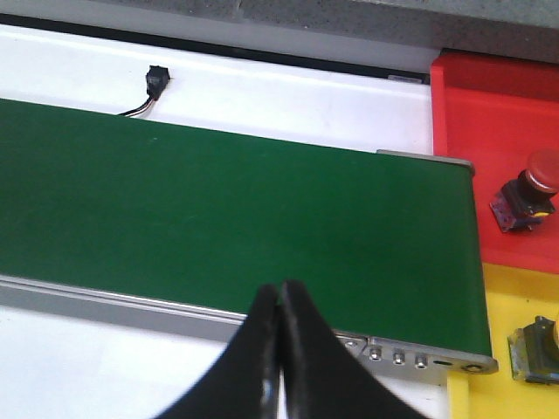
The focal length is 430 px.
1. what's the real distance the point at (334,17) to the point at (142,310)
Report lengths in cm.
~33.3 centimetres
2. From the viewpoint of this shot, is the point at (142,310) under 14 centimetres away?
no
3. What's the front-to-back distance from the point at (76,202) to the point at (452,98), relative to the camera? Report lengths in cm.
~17.0 centimetres
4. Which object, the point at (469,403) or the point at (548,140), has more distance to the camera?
the point at (548,140)
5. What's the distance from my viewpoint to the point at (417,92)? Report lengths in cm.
~48.8 centimetres
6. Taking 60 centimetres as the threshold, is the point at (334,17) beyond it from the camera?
no
